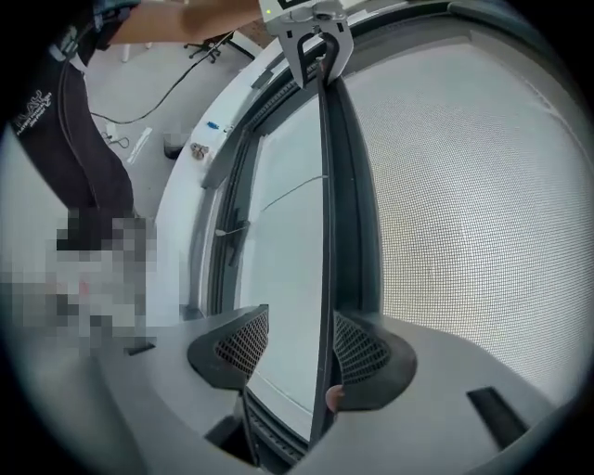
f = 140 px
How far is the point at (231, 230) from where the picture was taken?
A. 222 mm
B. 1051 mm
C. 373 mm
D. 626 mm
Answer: C. 373 mm
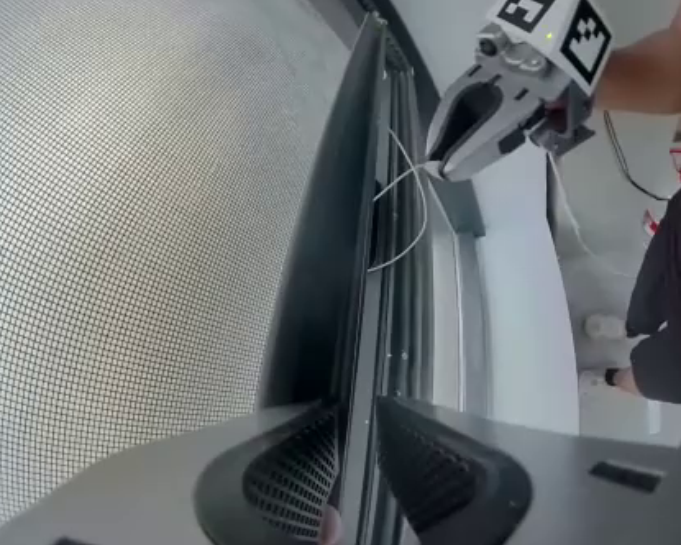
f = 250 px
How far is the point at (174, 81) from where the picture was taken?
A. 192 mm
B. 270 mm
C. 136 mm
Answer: C. 136 mm
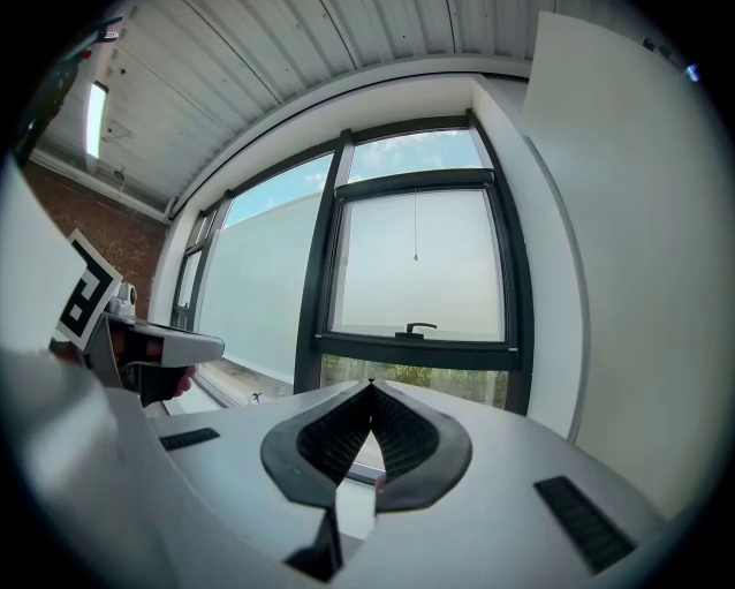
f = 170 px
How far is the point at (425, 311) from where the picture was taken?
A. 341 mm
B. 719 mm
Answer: B. 719 mm
